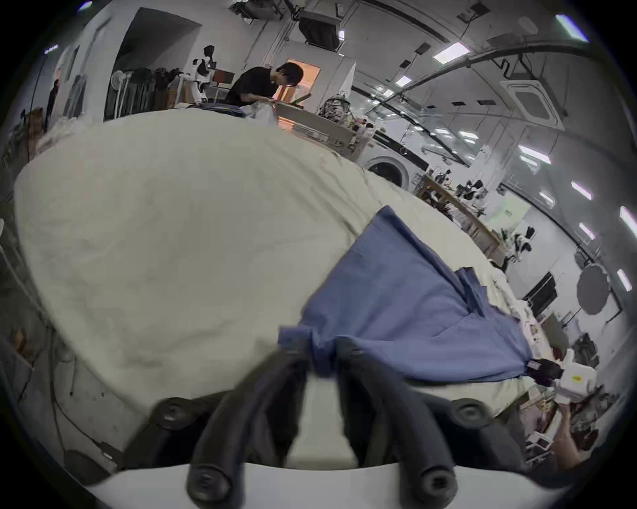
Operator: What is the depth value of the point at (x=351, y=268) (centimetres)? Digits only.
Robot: 25.1
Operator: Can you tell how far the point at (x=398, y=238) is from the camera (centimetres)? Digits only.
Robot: 38.8
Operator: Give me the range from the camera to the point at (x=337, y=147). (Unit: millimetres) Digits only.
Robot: 1680
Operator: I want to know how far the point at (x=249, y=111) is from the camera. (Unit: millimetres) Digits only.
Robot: 1261
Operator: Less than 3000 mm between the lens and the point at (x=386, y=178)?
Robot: Yep
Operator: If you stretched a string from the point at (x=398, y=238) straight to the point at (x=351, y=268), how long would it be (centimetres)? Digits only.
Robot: 19.7
